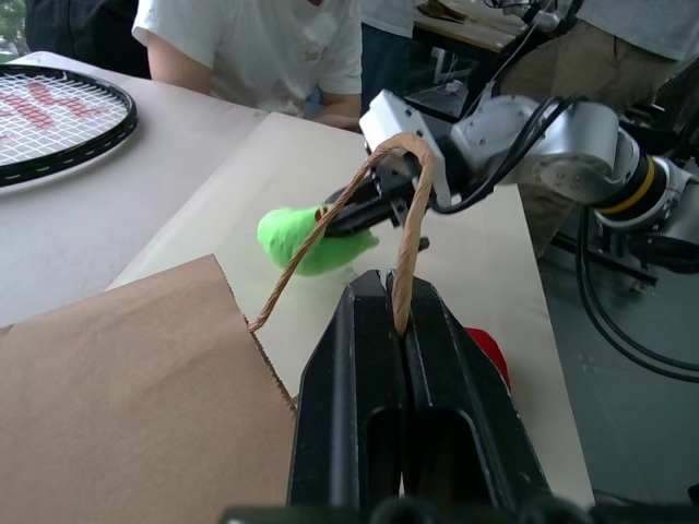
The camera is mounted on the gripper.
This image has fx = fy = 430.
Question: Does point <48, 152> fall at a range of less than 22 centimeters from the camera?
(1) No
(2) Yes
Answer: 1

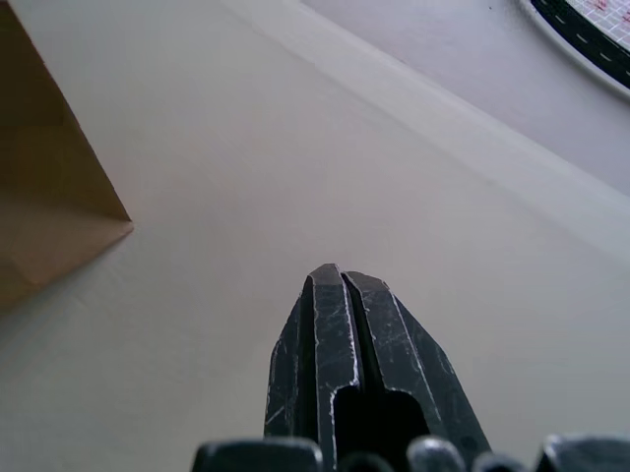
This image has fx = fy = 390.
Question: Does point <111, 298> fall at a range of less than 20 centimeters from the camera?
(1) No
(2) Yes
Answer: 2

